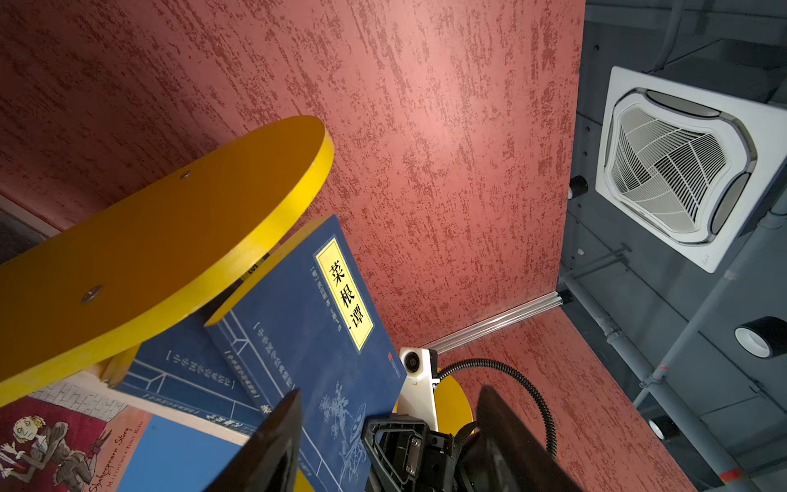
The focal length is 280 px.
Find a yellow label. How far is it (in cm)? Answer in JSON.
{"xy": [332, 263], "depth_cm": 22.7}
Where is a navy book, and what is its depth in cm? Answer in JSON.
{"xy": [299, 333], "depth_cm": 19.2}
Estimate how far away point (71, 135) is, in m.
0.411
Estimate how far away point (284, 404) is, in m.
0.083
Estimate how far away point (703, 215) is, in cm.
154.3
